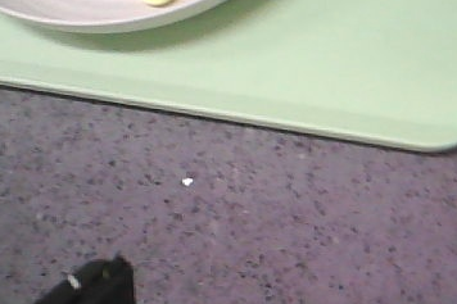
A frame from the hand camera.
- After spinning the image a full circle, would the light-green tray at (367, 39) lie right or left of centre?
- right
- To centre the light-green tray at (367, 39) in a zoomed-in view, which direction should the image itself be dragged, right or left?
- left
